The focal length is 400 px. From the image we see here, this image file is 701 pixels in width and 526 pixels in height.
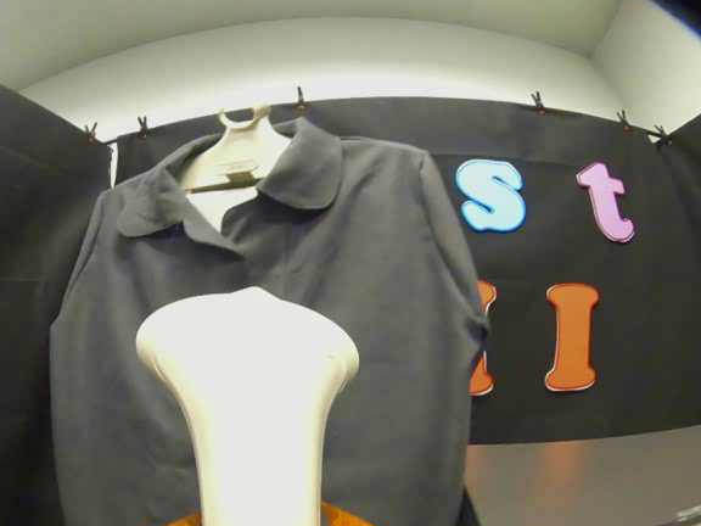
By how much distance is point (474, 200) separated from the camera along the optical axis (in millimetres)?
1093

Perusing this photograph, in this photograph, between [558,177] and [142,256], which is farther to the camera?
[558,177]

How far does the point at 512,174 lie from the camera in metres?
1.108

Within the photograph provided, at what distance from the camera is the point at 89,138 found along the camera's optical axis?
3.945ft

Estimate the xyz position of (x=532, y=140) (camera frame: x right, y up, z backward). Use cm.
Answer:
(59.8, 47.8, -114.3)

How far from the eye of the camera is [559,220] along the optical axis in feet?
3.479

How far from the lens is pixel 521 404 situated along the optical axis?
95.9 cm

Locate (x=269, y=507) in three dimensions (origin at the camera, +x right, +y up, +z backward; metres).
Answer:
(-0.019, -0.075, -0.087)

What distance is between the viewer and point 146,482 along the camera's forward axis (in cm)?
30.2

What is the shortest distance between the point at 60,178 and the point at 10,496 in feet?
3.566

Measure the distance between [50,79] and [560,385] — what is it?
369.2 centimetres

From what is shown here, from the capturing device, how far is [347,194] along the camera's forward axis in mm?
403

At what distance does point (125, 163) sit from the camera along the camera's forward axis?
1350 mm

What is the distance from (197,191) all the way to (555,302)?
95.7cm

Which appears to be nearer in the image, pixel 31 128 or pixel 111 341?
pixel 111 341

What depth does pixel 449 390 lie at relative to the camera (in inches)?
12.38

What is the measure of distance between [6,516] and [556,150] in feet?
6.362

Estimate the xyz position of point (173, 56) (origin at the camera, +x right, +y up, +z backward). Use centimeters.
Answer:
(-95.2, 155.1, -199.7)

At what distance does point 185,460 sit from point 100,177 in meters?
1.361

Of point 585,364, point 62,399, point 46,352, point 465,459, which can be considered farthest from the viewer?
point 585,364

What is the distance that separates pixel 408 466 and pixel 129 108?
2.394 meters

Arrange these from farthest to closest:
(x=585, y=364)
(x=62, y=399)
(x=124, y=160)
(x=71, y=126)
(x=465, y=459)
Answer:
(x=124, y=160), (x=71, y=126), (x=585, y=364), (x=62, y=399), (x=465, y=459)

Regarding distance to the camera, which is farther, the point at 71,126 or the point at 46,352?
the point at 71,126
